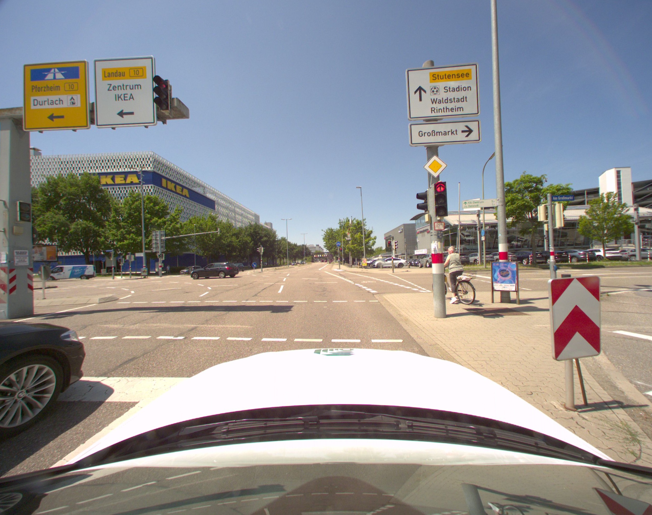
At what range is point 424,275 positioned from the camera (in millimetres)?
17804

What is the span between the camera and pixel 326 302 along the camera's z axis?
827 centimetres

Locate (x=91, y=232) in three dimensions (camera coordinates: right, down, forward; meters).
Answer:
(-43.98, -4.20, 44.91)

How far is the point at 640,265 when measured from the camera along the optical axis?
18637mm

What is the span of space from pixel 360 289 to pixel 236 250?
2600 inches

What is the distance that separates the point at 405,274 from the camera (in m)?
20.4

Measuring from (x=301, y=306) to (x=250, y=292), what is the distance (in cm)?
442

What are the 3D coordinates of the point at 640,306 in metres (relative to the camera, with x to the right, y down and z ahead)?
(8.20, 1.31, 6.46)

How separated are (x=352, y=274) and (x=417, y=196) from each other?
1559 centimetres

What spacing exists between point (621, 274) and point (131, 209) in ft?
199

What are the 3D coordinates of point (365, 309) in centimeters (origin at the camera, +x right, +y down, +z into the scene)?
(100, 152, 697)

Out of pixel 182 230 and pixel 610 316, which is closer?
pixel 610 316

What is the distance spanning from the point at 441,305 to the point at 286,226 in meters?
46.7

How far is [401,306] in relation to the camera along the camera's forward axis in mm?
7161

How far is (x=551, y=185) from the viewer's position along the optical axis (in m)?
19.6

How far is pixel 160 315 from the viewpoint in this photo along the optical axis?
262 inches

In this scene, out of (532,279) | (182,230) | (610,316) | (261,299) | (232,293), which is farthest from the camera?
(182,230)

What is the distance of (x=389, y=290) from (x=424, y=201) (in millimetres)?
5072

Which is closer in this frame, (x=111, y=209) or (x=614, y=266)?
(x=614, y=266)

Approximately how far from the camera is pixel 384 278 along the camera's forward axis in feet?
54.0

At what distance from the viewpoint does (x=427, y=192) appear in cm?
625

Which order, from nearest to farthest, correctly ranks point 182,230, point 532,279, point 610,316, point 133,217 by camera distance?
point 610,316 → point 532,279 → point 133,217 → point 182,230

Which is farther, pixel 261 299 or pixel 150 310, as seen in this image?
pixel 261 299
